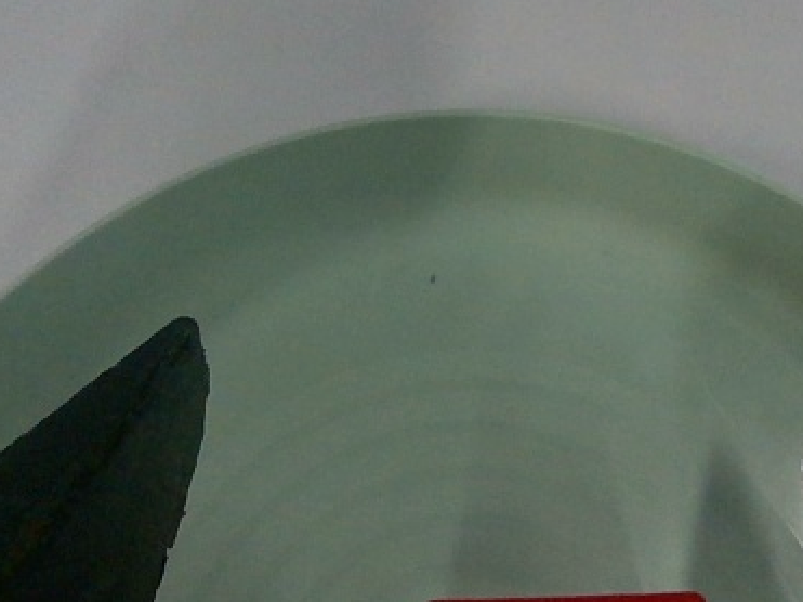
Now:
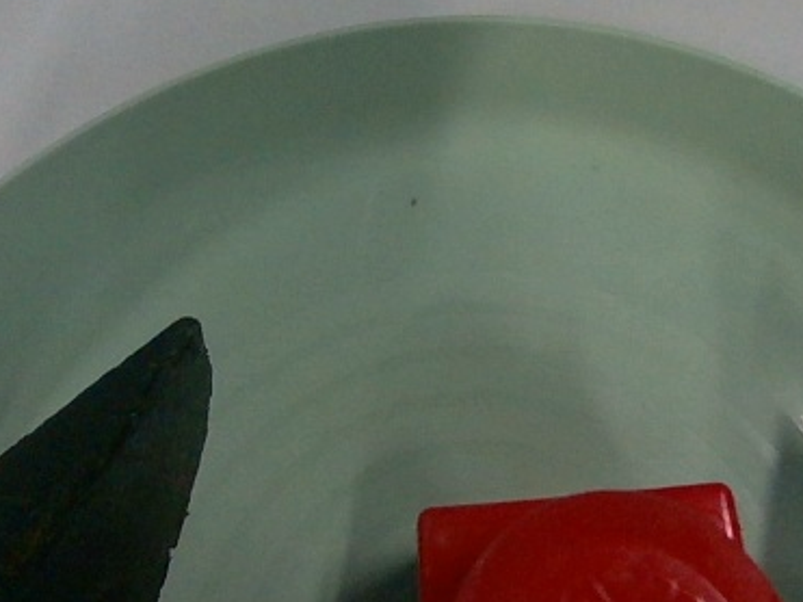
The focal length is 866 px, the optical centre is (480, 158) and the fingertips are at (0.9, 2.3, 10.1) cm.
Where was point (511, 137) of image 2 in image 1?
[513, 225]
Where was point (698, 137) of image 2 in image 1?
[693, 231]
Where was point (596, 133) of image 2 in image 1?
[594, 223]
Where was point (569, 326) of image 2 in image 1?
[566, 410]
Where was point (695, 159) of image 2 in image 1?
[691, 252]
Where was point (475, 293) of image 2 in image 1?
[477, 374]
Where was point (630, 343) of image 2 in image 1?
[625, 429]
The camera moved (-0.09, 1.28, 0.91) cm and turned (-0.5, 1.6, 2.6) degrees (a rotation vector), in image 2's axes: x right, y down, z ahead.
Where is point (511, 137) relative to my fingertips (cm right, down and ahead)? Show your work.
Same point in image 1: (513, 225)
Lens distortion: small
With the camera's turn undone = (513, 225) rotated by (0.5, -1.6, -2.6) degrees = (492, 216)
Parallax in y = 216 - 137 = 79 px
Pixels from centre = 216 - 158 = 58 px
Depth = (focal length * move down - pixels from centre * move ahead) / parallax = (866 * 1.28 - 58 * 0.91) / 79 = (1108.48 - 52.78) / 79 = 1055.7 / 79 = 13.4 cm
Right of the camera = (x - centre x) * depth / focal length = (511 - 480) * 13.4 / 866 = 0.5 cm
Down from the camera = (y - centre y) * depth / focal length = (137 - 158) * 13.4 / 866 = -0.3 cm
From the fingertips = (right, down, depth) - fingertips = (0.5, -0.3, 13.4) - (0.9, 2.3, 10.1) = (-0.4, -2.6, 3.3) cm
Between the fingers? no
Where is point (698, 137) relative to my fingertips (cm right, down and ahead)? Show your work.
Same point in image 1: (693, 231)
Lens distortion: small
With the camera's turn undone = (693, 231) rotated by (0.5, -1.6, -2.6) degrees = (670, 214)
Parallax in y = 214 - 137 = 77 px
Pixels from centre = 214 - 158 = 56 px
Depth = (focal length * move down - pixels from centre * move ahead) / parallax = (866 * 1.28 - 56 * 0.91) / 77 = (1108.48 - 50.96) / 77 = 1057.52 / 77 = 13.7 cm
Right of the camera = (x - centre x) * depth / focal length = (698 - 480) * 13.7 / 866 = 3.4 cm
Down from the camera = (y - centre y) * depth / focal length = (137 - 158) * 13.7 / 866 = -0.3 cm
From the fingertips = (right, down, depth) - fingertips = (3.4, -0.3, 13.7) - (0.9, 2.3, 10.1) = (2.5, -2.6, 3.6) cm
Between the fingers? no
